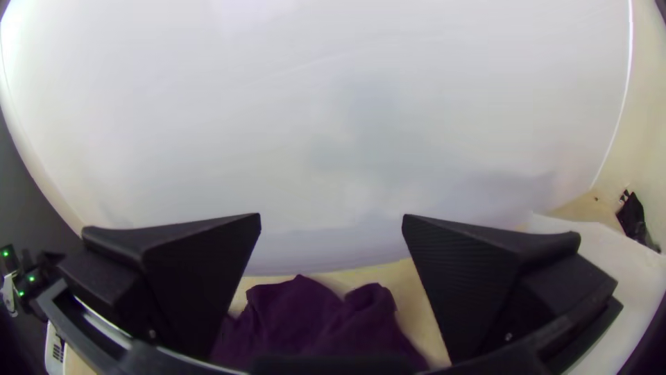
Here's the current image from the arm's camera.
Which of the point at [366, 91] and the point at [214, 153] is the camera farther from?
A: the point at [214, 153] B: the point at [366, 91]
A: the point at [214, 153]
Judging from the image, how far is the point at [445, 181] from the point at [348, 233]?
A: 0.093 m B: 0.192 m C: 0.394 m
B: 0.192 m
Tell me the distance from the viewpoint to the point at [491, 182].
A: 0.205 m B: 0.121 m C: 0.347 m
C: 0.347 m
